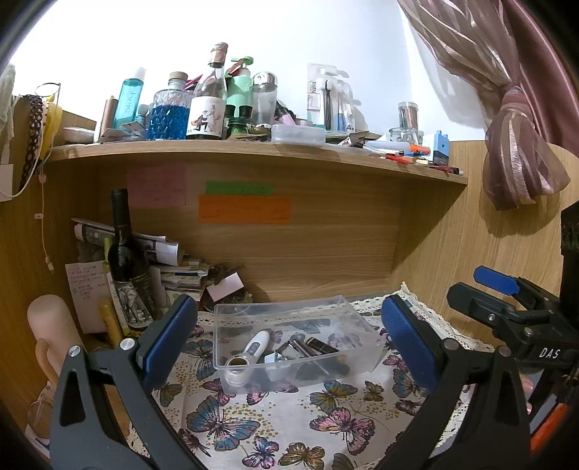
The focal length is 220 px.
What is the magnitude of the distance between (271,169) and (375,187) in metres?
0.272

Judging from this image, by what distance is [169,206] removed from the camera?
1.431 ft

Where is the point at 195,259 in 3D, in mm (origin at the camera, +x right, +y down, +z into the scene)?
(-205, 56, 450)

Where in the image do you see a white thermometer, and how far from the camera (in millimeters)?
[253, 347], 348 millimeters

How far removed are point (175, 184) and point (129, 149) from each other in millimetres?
227

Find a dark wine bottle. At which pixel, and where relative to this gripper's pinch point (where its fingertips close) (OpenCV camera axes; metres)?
[127, 253], offset (-0.246, -0.004, 0.140)

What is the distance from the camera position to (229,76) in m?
0.341

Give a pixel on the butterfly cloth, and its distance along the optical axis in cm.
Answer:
(290, 419), 22.7 cm

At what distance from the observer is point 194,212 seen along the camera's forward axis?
17.90 inches

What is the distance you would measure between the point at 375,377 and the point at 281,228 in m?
0.373

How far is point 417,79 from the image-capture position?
0.484m

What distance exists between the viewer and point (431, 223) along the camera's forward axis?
467mm

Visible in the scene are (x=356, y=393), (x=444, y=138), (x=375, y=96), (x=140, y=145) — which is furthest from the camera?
(x=375, y=96)

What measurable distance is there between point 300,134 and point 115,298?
0.400 metres

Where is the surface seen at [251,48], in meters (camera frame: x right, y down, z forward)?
(-0.093, -0.452, 0.396)

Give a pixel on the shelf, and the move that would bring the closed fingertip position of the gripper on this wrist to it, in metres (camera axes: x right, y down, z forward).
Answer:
(253, 152), offset (-0.042, -0.131, 0.119)

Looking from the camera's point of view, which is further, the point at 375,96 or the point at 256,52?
the point at 375,96

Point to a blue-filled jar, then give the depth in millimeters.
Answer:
(168,116), 240 millimeters

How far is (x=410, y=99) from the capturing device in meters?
0.522

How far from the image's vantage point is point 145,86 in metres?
0.357

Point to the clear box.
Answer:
(295, 338)

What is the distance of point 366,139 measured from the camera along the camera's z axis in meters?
0.366

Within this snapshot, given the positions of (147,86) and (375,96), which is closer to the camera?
(147,86)
